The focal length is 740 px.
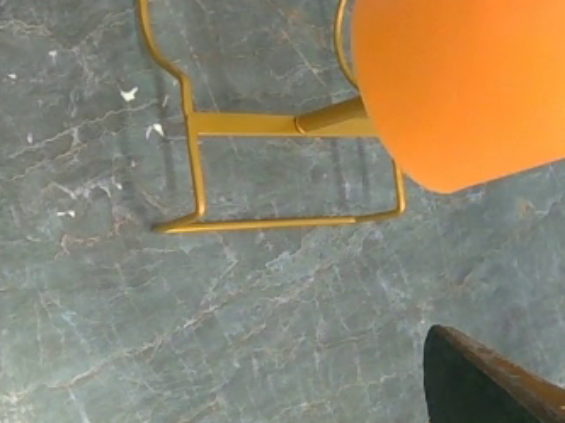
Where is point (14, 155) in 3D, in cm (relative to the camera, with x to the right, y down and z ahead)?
(-13.5, -2.8, 36.1)

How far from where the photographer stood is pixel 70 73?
38.5 centimetres

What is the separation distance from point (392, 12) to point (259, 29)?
23.9 cm

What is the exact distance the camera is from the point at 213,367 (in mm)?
415

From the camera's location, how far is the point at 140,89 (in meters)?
0.410

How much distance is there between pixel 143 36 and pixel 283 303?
0.177 metres

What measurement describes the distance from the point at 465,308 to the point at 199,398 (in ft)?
0.774

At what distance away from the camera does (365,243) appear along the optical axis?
500 mm

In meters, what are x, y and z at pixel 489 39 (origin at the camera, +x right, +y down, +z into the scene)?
(0.058, -0.049, 0.218)

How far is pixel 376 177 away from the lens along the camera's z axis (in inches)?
20.25

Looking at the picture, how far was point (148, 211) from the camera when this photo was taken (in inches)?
15.87

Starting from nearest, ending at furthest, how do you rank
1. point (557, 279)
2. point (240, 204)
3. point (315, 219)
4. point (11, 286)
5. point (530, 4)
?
point (530, 4) < point (11, 286) < point (240, 204) < point (315, 219) < point (557, 279)

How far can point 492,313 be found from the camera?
0.573m

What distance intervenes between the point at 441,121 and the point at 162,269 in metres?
0.215

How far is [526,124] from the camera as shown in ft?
0.734

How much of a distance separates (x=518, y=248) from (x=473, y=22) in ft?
1.354

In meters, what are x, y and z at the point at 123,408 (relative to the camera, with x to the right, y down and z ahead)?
(-0.084, 0.104, 0.378)

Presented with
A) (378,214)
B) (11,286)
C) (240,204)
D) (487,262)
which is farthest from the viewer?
(487,262)

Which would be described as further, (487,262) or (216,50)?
(487,262)

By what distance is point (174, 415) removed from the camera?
39.5 cm

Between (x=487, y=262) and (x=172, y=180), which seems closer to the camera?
(x=172, y=180)

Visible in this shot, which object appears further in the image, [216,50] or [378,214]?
[378,214]

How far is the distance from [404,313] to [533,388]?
0.408 m
